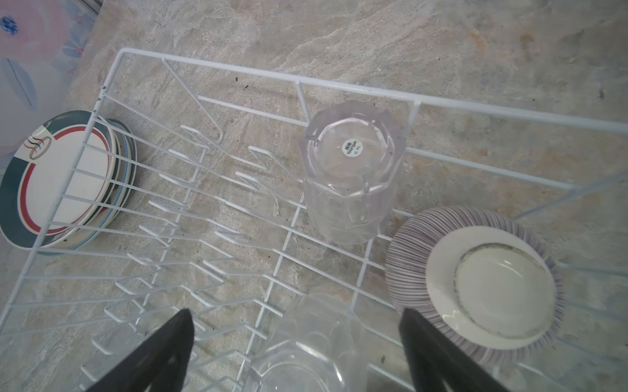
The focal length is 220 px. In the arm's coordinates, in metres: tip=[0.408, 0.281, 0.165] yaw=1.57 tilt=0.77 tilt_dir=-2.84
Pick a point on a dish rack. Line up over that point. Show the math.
Dish rack: pixel (162, 282)
Going straight down, the gripper lands at: (333, 284)
Gap right in the image: about -0.228 m
Gap up in the image: about -0.001 m
Image right, in the arm's axes = (cos(yaw), sin(yaw)) = (cos(1.57), sin(1.57)) = (0.001, 1.000)
Image up, in the arm's axes = (-sin(yaw), cos(yaw)) = (-1.000, 0.001)
Move = gap right * image right + gap up * image up = -0.228 * (0.001, 1.000) + (-0.001) * (-1.000, 0.001) = (0.001, -0.228) m
Target = tip + move = (0.408, 0.281) + (0.001, -0.228) = (0.409, 0.053) m
Length of the move = sqrt(0.001^2 + (-0.228)^2) = 0.228 m
Lined up already (within 0.02 m)? 0.228 >= 0.02, so no
